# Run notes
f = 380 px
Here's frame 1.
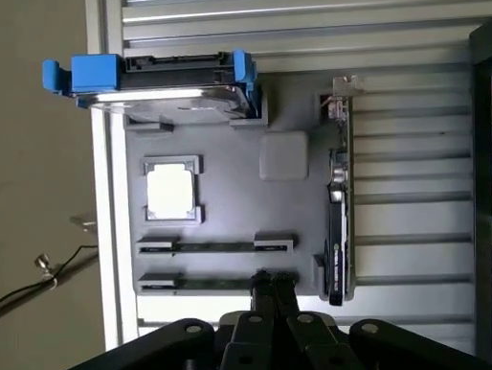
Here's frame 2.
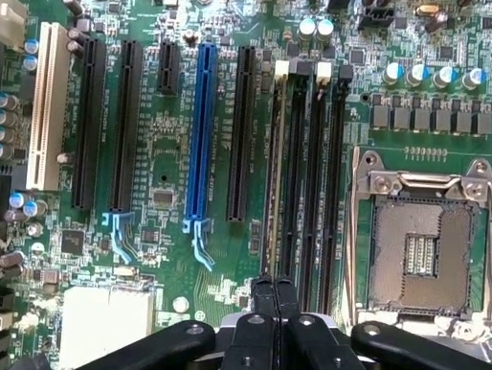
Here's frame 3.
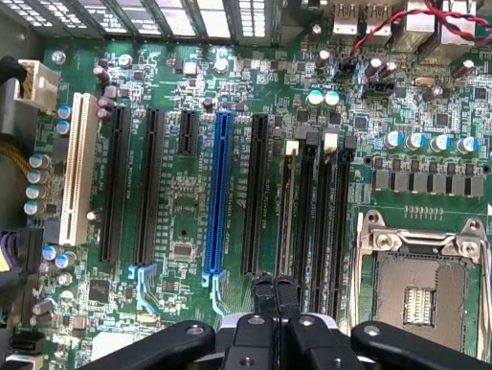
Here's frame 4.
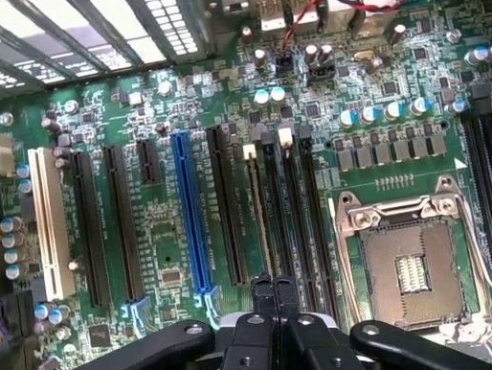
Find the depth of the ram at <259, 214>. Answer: 8.4 in
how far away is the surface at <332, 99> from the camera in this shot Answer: 8.5 in
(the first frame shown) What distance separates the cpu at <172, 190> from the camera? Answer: 13.7 in
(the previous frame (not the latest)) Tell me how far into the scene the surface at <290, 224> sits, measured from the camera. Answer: 8.4 in
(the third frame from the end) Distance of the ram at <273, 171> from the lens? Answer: 7.7 in
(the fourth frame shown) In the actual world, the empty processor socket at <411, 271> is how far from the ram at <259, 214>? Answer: 3.5 in
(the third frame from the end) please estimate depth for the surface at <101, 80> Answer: 7.8 in
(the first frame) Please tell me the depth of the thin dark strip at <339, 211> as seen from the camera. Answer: 11.0 in
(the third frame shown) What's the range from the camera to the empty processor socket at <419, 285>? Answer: 8.2 in
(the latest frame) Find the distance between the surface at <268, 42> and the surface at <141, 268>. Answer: 6.0 in
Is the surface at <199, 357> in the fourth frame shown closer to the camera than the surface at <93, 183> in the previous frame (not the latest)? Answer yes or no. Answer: Yes
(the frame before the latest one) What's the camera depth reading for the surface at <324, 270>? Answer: 8.3 in
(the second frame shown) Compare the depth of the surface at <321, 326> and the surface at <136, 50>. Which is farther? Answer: The surface at <136, 50>
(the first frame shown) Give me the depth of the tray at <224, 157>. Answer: 14.0 in
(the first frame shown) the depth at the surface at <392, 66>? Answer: 13.7 in
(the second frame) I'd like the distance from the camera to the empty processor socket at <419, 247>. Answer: 7.5 in
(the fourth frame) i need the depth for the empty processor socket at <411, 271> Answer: 8.2 in
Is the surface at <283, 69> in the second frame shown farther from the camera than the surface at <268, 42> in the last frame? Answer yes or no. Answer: No
